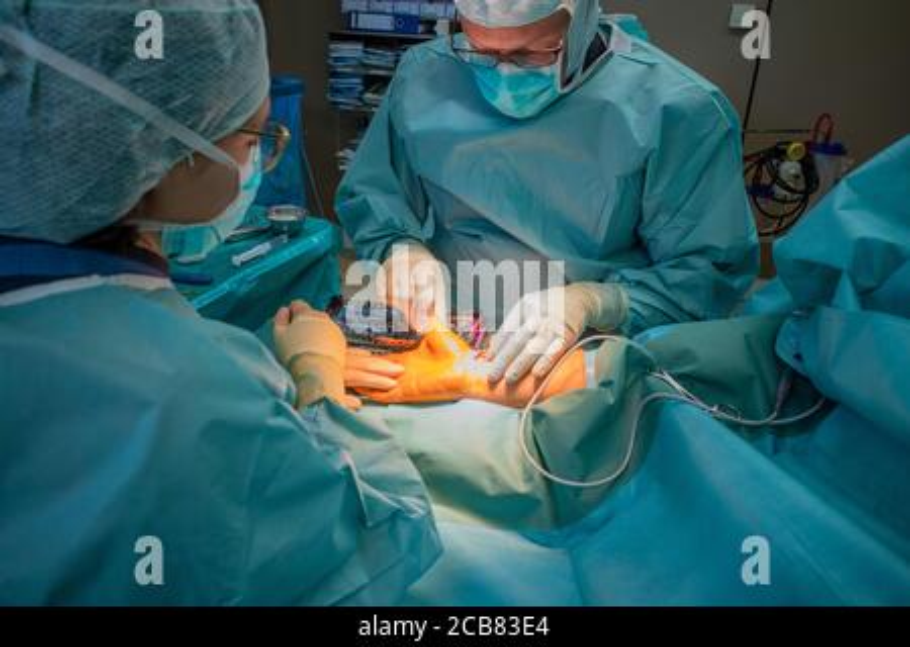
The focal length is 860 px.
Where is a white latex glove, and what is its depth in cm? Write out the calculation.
Pixel: (553, 328)
Edge pixels: (490, 373), (619, 288)
Size in the image = sqrt((619 - 490)^2 + (373 - 288)^2) = 154 px
Real size ≈ 20.6 cm
Distance from the camera = focal length * real size / size in the image = 860 * 20.6 / 154 = 115.0 cm
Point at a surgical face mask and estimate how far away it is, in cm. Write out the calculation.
Pixel: (217, 227)
Edge pixels: (166, 255), (261, 176)
Size in the image = sqrt((261 - 166)^2 + (255 - 176)^2) = 124 px
Real size ≈ 13.7 cm
Distance from the camera = focal length * real size / size in the image = 860 * 13.7 / 124 = 95.0 cm
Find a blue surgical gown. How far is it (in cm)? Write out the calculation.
Pixel: (567, 180)
Edge pixels: (360, 148), (749, 209)
Size in the image = sqrt((749 - 360)^2 + (209 - 148)^2) = 394 px
Real size ≈ 58.6 cm
Distance from the camera = focal length * real size / size in the image = 860 * 58.6 / 394 = 127.9 cm
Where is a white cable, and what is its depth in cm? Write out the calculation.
Pixel: (640, 409)
Edge pixels: (518, 429), (826, 401)
Size in the image = sqrt((826 - 518)^2 + (429 - 401)^2) = 309 px
Real size ≈ 35.1 cm
Distance from the camera = focal length * real size / size in the image = 860 * 35.1 / 309 = 97.7 cm
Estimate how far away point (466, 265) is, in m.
1.421
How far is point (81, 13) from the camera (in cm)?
71.1
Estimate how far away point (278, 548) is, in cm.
75.3
